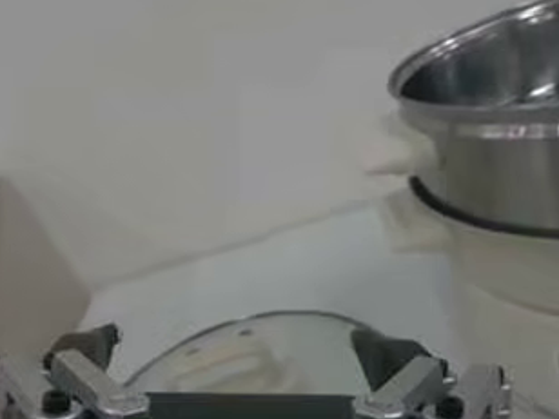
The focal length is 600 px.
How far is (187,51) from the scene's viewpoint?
70.7cm

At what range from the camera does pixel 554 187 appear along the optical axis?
32.0cm

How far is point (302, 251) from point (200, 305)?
0.453ft

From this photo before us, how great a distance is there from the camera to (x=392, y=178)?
2.553 ft

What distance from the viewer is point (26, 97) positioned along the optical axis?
2.356ft

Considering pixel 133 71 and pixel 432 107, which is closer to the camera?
pixel 432 107

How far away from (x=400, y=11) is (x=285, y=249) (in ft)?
1.018

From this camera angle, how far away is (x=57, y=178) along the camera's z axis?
75.8cm

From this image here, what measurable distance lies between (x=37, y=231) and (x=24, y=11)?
0.288 metres

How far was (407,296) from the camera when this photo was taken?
0.586 m

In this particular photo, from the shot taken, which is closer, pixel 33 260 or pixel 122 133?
pixel 122 133

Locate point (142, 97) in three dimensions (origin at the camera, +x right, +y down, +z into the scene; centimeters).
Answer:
(-17.2, -14.0, 72.5)

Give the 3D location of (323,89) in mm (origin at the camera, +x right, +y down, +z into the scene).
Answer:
(51, -146, 732)

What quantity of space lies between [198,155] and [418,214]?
0.392m

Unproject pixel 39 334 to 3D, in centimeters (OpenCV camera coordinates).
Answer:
(-35.2, 18.3, 84.2)

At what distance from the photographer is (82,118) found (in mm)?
731

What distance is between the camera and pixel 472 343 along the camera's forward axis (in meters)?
0.467

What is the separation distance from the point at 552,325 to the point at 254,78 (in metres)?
0.458

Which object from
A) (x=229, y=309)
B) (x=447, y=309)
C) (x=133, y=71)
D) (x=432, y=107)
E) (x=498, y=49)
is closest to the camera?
(x=432, y=107)

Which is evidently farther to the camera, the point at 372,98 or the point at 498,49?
the point at 372,98

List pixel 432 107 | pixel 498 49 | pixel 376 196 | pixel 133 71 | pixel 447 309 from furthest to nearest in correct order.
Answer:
pixel 376 196, pixel 133 71, pixel 447 309, pixel 498 49, pixel 432 107

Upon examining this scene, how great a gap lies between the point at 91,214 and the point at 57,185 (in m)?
0.059

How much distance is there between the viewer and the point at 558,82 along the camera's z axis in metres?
0.515
